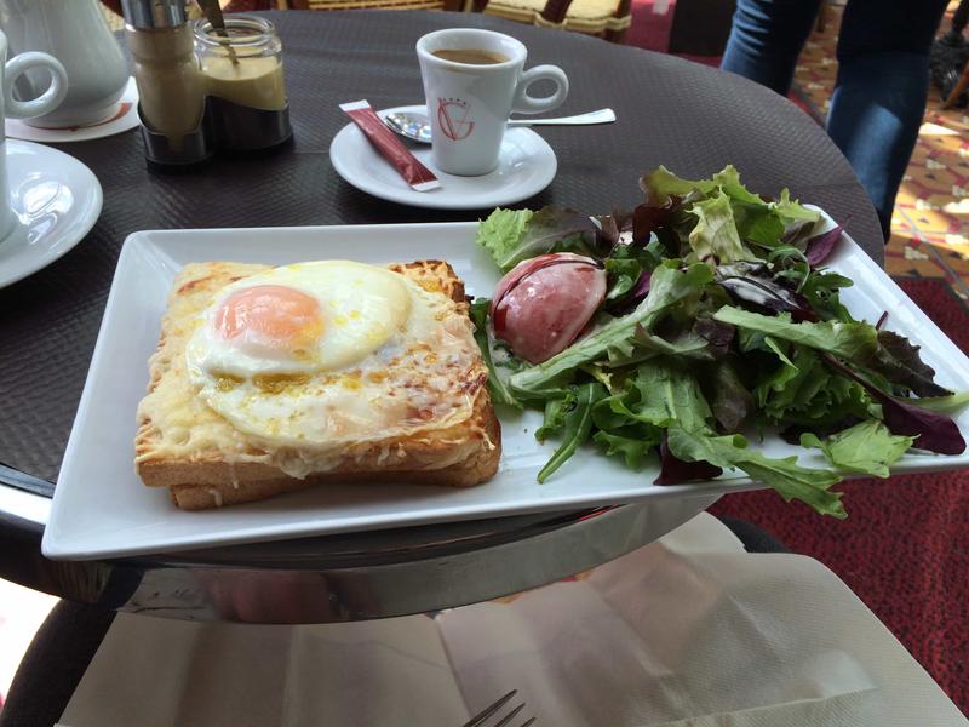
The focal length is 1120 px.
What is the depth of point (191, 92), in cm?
54.2
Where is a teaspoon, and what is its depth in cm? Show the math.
Location: (423, 126)
Edges: (389, 126), (614, 116)
Size in pixels = √((614 - 389)² + (126 - 116)²) = 225 px
Actual size ≈ 11.9 cm
Depth = focal length × actual size / size in pixels = 1120 × 11.9 / 225 = 59.2 cm
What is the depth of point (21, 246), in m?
0.48
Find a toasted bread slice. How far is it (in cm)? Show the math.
Location: (248, 468)
Edges: (139, 410), (499, 428)
Size in pixels = √((499 - 139)² + (428 - 410)²) = 360 px
Actual size ≈ 12.5 cm
Depth = focal length × actual size / size in pixels = 1120 × 12.5 / 360 = 38.9 cm
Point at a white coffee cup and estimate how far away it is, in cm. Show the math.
Location: (479, 96)
Edges: (447, 171), (503, 34)
Size in pixels = √((503 - 447)² + (171 - 34)²) = 148 px
Actual size ≈ 7.3 cm
Depth = focal length × actual size / size in pixels = 1120 × 7.3 / 148 = 55.2 cm
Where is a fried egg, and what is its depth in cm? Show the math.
Location: (331, 355)
Edges: (185, 353), (476, 358)
Size in pixels = √((476 - 185)² + (358 - 353)²) = 291 px
Actual size ≈ 10.6 cm
Depth = focal length × actual size / size in pixels = 1120 × 10.6 / 291 = 40.8 cm
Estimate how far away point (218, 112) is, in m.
0.56
